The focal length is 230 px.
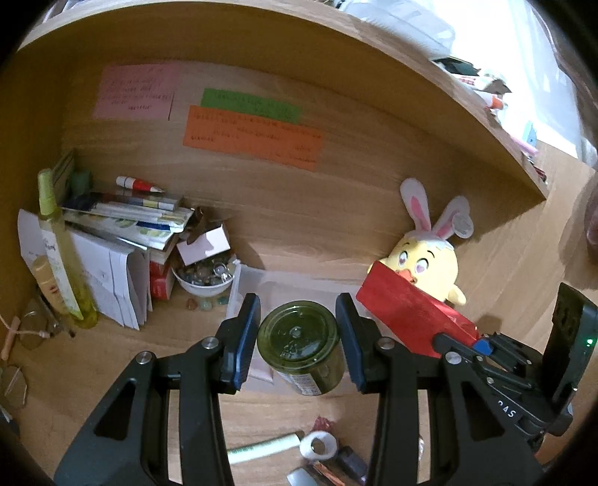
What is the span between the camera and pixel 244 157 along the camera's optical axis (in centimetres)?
32.0

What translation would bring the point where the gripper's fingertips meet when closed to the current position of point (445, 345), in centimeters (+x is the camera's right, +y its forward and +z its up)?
(12.7, 2.2, -5.4)

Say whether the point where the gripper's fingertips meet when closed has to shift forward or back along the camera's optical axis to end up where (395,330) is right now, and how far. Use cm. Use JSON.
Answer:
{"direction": "forward", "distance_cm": 6.3}

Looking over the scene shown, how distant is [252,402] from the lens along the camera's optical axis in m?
0.223

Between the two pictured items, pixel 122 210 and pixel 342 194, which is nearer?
pixel 122 210

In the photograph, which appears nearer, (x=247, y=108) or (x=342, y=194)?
(x=247, y=108)

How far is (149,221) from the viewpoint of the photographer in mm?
236

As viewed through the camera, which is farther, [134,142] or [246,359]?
[134,142]

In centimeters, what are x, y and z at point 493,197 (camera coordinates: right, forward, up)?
(37.7, 31.7, 8.5)

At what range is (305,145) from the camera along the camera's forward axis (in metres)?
0.328

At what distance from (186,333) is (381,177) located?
15.94 inches

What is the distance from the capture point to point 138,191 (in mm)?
283

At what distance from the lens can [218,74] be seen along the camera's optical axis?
24.3 centimetres

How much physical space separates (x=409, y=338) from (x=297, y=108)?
323 millimetres

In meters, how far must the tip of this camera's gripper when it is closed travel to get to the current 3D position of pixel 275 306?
0.243

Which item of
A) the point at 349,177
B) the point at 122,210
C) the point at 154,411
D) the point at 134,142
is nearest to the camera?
the point at 154,411

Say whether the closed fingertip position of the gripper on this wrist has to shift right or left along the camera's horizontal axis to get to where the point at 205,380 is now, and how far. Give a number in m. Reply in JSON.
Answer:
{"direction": "left", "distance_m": 0.029}

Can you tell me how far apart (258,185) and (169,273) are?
191 mm

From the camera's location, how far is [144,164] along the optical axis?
0.284 meters

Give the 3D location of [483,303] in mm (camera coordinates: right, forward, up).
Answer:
(348, 316, -116)

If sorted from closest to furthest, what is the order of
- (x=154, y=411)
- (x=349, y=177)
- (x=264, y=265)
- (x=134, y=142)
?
(x=154, y=411) < (x=134, y=142) < (x=349, y=177) < (x=264, y=265)

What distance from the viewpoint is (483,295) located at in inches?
12.55

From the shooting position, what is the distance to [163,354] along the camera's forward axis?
23.4 cm

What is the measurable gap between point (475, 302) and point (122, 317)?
59.0 centimetres

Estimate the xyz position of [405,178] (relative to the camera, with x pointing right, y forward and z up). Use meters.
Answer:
(0.202, 0.390, 0.120)

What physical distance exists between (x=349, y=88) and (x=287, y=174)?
0.164 metres

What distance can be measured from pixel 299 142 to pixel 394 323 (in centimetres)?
27.8
